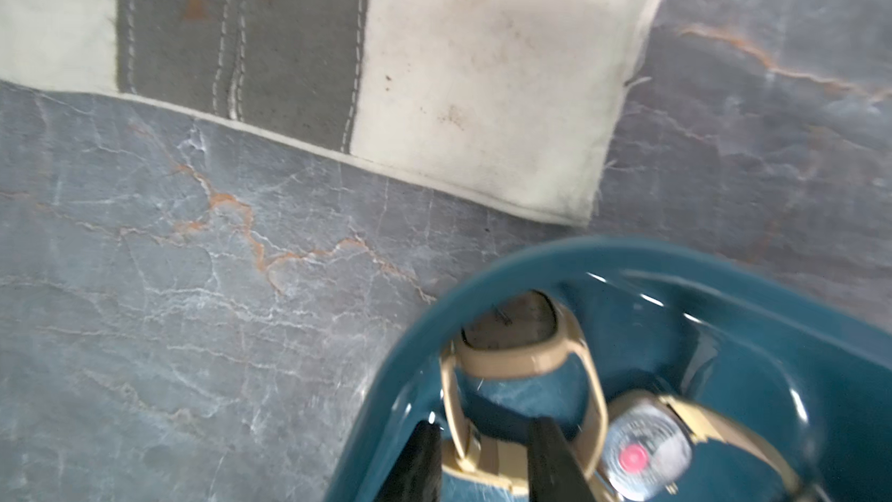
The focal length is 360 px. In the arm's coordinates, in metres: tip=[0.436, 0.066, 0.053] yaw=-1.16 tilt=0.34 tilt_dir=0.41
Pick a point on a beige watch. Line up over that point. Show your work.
Beige watch: pixel (482, 459)
Going straight down, the gripper lands at: (479, 373)
Offset right in the image ~ 0.000 m
Offset up in the image ~ -0.024 m
Image right, in the arm's axes = (cos(yaw), sin(yaw)) = (cos(-1.16), sin(-1.16)) = (0.399, -0.917)
Image up, in the arm's axes = (-sin(yaw), cos(yaw)) = (0.917, 0.399)
Move = offset right * image right + offset up * image up = 0.000 * (0.399, -0.917) + (-0.024) * (0.917, 0.399) = (-0.022, -0.010) m
New position = tip + move = (0.436, 0.066) + (-0.022, -0.010) = (0.414, 0.056) m
Distance to move = sqrt((-0.022)**2 + (-0.010)**2) = 0.024 m
Lined up already (within 0.02 m)? 0.024 >= 0.02, so no
